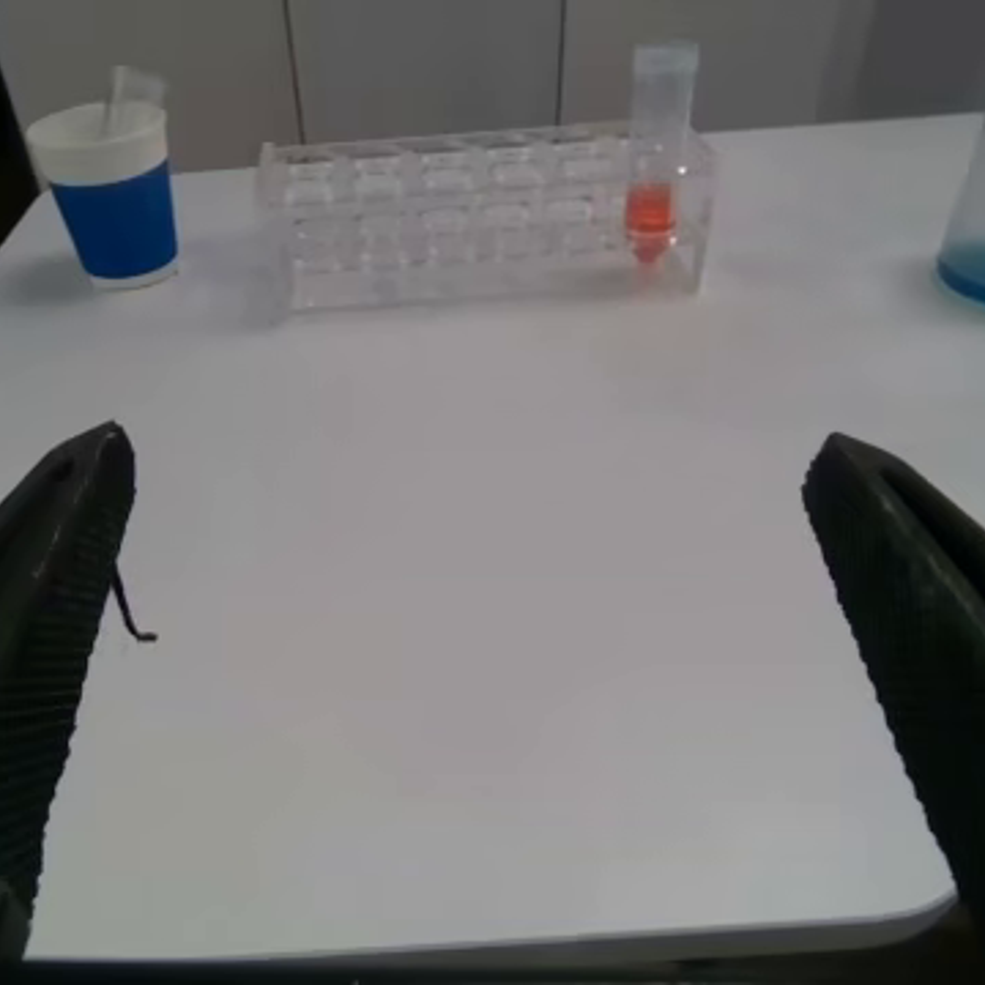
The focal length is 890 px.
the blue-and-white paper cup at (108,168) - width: 6.3 centimeters
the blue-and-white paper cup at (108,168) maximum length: 11.0 centimeters
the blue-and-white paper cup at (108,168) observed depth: 48.3 centimeters
